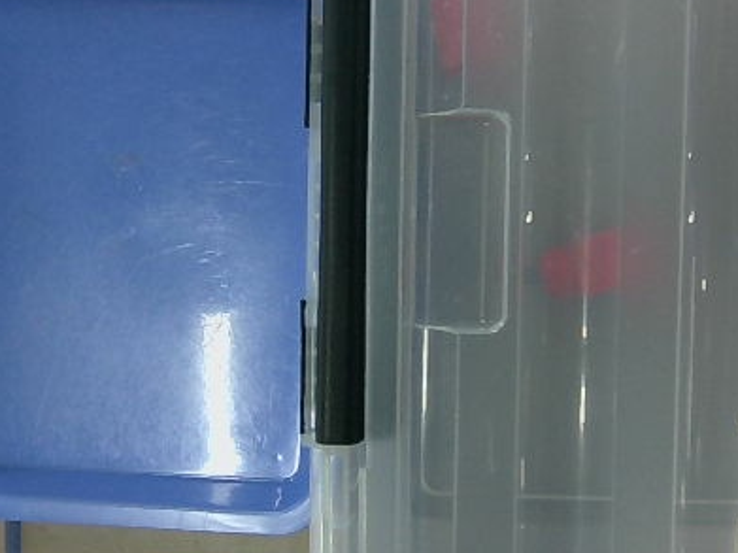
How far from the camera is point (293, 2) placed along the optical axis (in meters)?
0.501

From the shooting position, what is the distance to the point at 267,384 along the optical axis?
512mm

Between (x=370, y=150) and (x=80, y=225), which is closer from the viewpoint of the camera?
(x=370, y=150)

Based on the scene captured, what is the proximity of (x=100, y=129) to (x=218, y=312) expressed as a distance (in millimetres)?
126

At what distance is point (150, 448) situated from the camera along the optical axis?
517mm

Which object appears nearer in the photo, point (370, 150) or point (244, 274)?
point (370, 150)

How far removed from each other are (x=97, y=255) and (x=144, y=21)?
138 millimetres

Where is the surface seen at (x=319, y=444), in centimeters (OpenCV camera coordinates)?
(-1.9, 6.4, 33.1)

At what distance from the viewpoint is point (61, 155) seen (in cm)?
51.3

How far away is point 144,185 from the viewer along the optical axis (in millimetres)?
511

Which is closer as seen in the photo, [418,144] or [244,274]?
[418,144]

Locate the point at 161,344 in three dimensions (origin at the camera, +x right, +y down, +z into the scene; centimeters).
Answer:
(-12.1, 4.0, 51.4)

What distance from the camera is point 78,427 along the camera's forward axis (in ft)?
1.704

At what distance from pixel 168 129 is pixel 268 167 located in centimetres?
6.2

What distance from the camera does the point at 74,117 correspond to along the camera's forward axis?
51.2 centimetres

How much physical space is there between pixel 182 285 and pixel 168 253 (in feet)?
0.066

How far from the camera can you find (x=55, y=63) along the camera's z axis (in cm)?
51.1

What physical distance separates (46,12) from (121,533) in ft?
1.008

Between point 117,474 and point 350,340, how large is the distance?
25.2 cm

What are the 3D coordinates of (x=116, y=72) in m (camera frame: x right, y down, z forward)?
(-0.146, -0.118, 0.509)

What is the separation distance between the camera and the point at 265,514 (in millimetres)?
491
